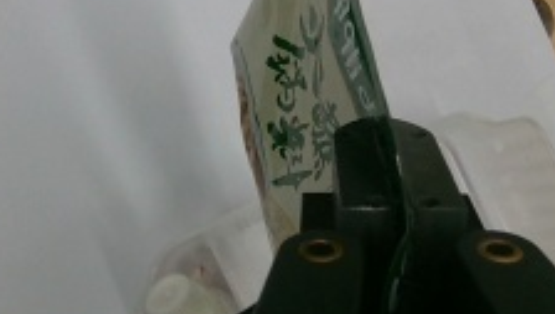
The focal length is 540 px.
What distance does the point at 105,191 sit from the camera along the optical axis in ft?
1.14

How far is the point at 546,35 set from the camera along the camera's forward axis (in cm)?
39.5

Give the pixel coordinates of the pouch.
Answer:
(313, 80)

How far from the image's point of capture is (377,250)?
83mm

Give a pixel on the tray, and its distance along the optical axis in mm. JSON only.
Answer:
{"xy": [504, 191], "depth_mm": 343}

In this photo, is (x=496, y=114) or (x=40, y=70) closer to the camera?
(x=40, y=70)

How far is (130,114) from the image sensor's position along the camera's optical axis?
35.3 centimetres

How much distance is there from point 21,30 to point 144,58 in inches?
3.00

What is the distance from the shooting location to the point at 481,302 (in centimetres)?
6.2

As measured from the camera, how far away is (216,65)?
1.190 feet

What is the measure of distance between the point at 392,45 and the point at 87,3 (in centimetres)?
20.7

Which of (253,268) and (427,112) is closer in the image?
(253,268)

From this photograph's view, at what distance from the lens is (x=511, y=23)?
15.41 inches

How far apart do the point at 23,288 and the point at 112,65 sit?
0.14 m

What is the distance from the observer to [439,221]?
0.08 metres

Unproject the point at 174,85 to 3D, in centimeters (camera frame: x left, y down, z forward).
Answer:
(6.6, -4.7, 35.8)

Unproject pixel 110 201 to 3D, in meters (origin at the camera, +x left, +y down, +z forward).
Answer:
(0.102, 0.027, 0.347)

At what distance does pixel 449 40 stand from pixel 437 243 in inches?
13.31

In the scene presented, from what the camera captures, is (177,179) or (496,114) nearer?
(177,179)
